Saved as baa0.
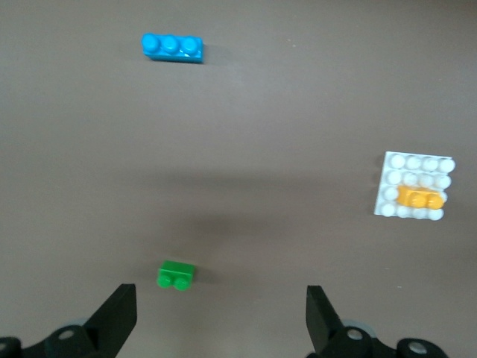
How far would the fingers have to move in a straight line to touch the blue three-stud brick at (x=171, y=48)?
0.415 meters.
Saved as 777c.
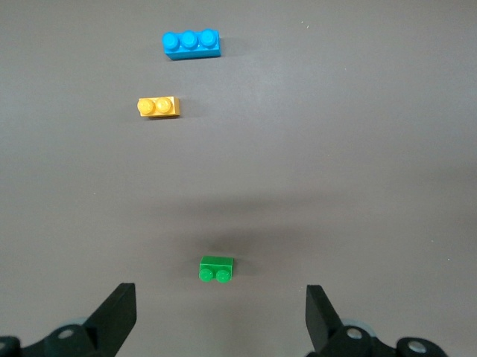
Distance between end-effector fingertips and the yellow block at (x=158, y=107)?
0.407 meters.
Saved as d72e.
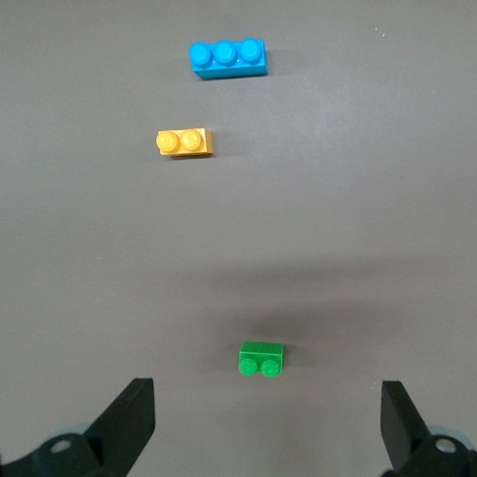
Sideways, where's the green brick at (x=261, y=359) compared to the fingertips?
Left: 0.037 meters.
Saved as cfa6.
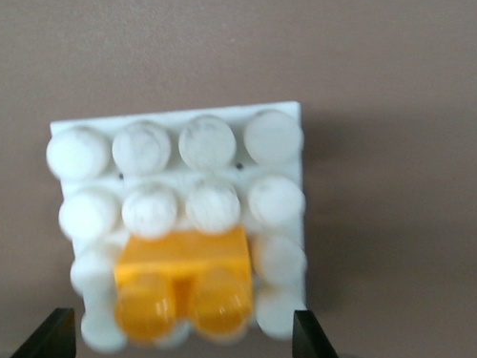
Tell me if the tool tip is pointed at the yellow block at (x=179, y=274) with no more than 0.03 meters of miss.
Yes.
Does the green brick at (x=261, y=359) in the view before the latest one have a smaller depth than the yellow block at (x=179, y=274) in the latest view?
No.
